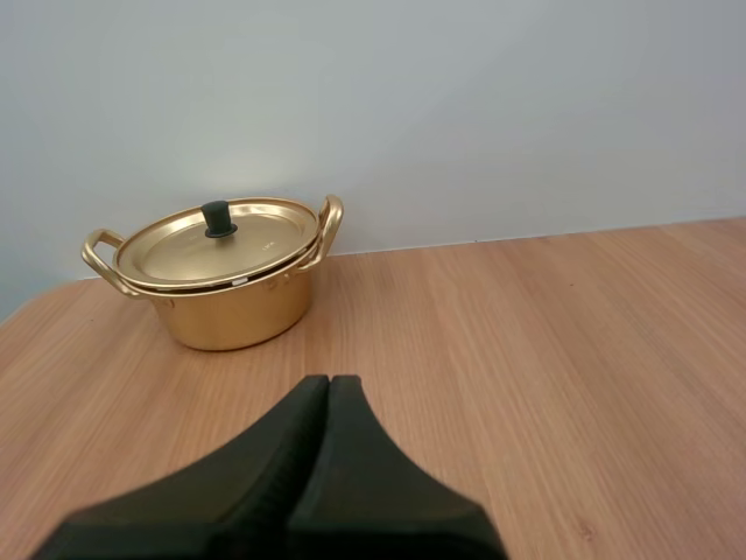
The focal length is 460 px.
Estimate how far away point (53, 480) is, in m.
0.277
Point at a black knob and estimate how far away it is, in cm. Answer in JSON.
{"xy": [216, 212], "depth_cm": 38.4}
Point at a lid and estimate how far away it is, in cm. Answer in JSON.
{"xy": [222, 242], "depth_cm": 37.9}
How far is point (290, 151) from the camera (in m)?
0.449
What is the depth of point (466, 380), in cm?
31.8
